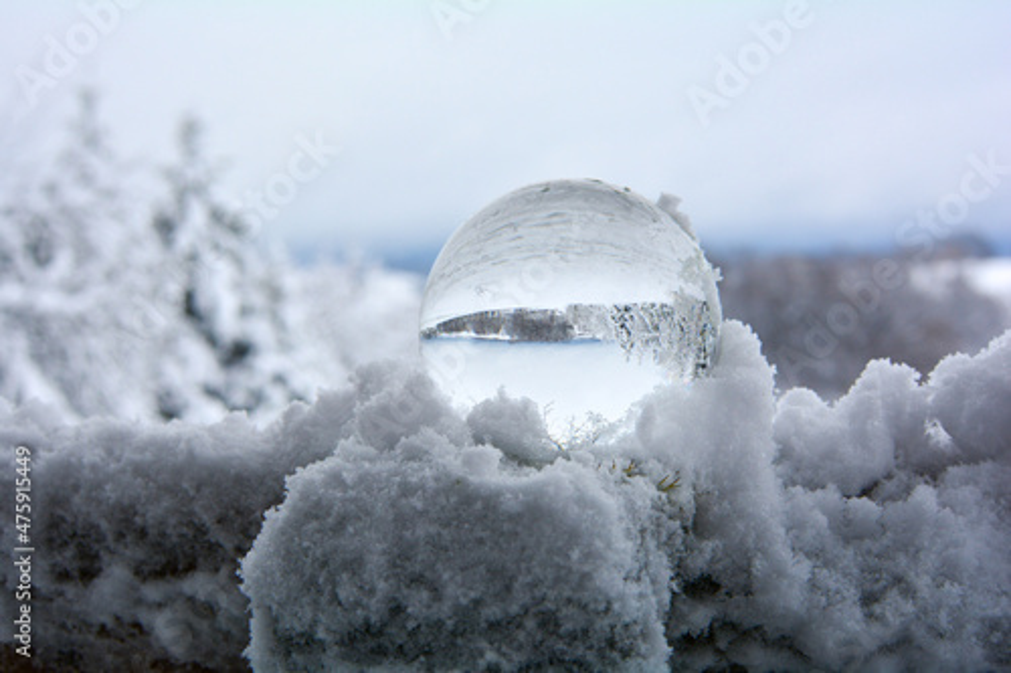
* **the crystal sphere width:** 8 cm.
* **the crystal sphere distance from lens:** 27 cm.
